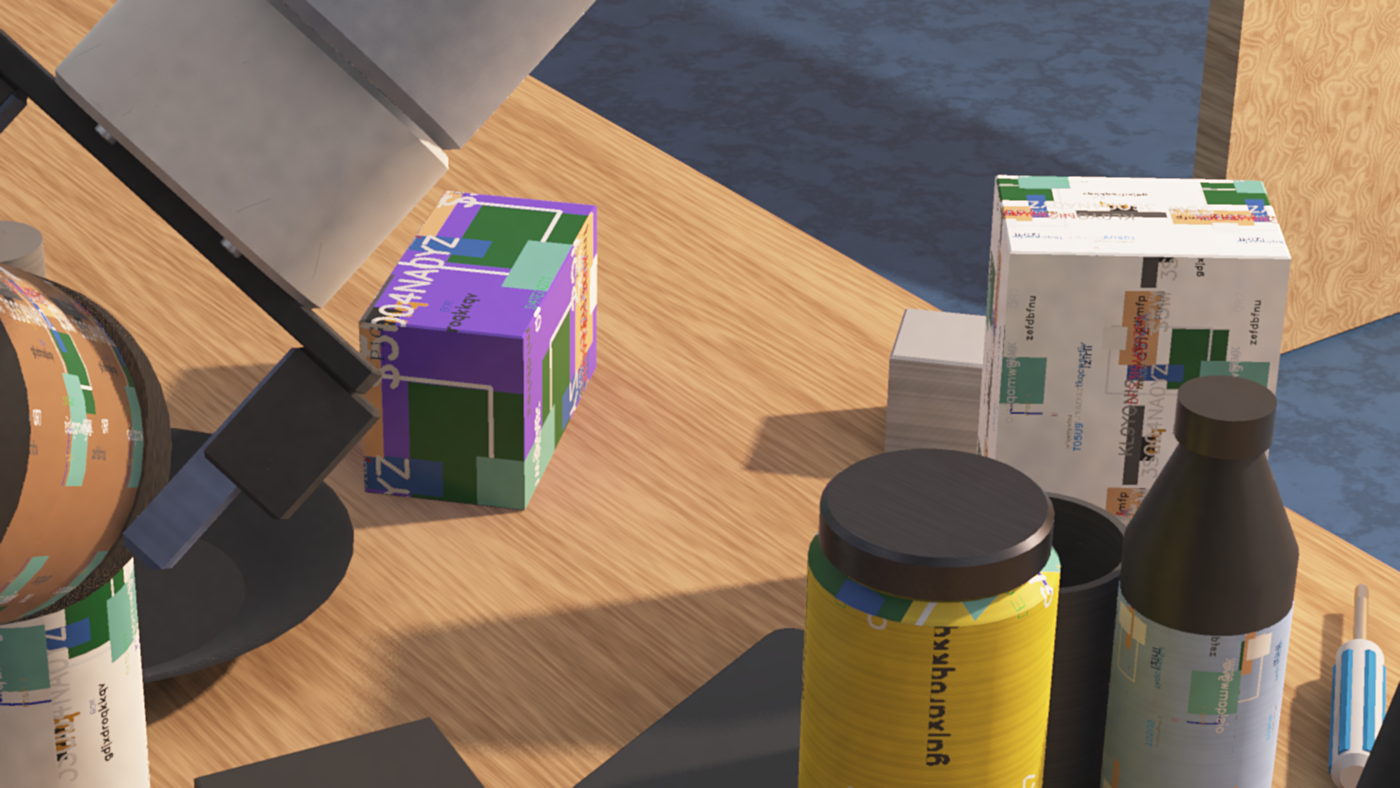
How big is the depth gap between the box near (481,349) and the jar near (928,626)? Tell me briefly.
Depth difference is 29.1 centimeters.
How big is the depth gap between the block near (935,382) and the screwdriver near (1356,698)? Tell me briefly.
Depth difference is 16.4 centimeters.
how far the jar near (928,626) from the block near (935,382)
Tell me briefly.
35.4 centimeters or so.
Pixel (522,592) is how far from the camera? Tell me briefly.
About 116.8 centimeters.
